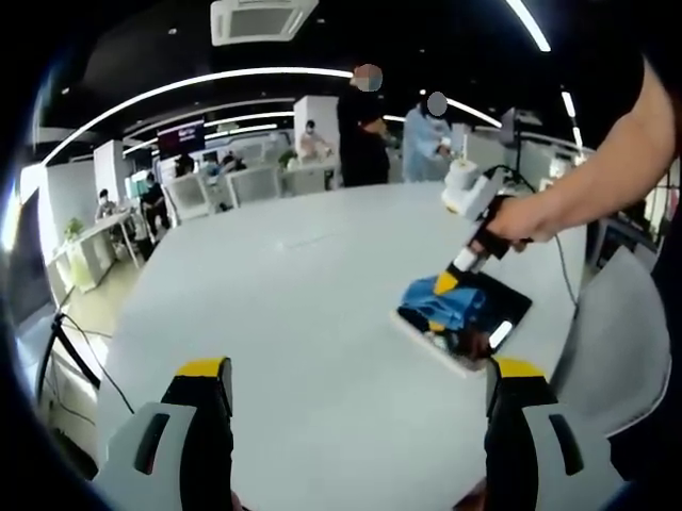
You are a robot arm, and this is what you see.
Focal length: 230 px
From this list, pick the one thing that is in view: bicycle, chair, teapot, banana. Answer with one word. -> chair
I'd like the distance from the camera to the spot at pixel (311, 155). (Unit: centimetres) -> Its depth is about 371.9 centimetres.
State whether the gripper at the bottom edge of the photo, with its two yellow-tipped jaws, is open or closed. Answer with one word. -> open
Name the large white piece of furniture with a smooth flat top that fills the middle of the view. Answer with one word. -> table
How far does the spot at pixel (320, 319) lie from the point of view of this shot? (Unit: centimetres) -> The spot at pixel (320, 319) sits about 33.6 centimetres away.
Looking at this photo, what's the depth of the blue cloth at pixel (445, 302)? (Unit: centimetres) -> Maybe 31.1 centimetres.
